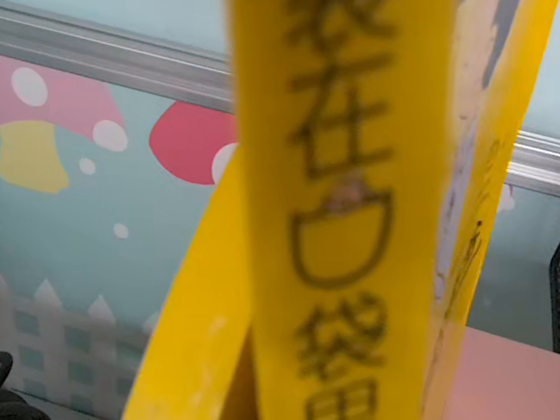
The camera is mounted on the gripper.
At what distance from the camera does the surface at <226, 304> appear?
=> approximately 8.1 cm
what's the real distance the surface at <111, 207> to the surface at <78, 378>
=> approximately 23.9 cm
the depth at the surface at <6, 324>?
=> approximately 67.0 cm
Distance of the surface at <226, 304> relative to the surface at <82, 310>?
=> approximately 58.6 cm
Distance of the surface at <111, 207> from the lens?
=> approximately 54.6 cm
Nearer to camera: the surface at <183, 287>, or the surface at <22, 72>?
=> the surface at <183, 287>
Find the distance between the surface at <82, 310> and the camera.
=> approximately 62.6 cm
